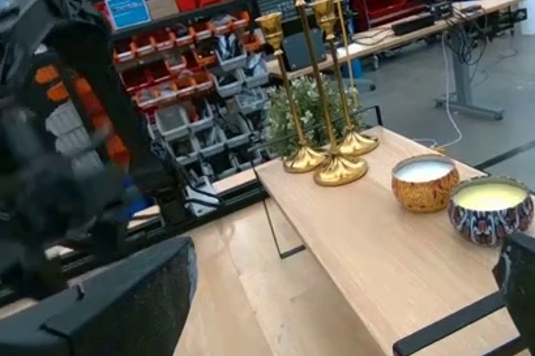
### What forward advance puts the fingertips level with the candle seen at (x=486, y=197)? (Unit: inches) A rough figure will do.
Close to 8 in.

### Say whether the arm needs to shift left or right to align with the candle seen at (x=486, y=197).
My answer: right.

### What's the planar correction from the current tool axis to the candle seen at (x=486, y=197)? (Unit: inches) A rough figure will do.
Shift 5 in right and 3 in down.

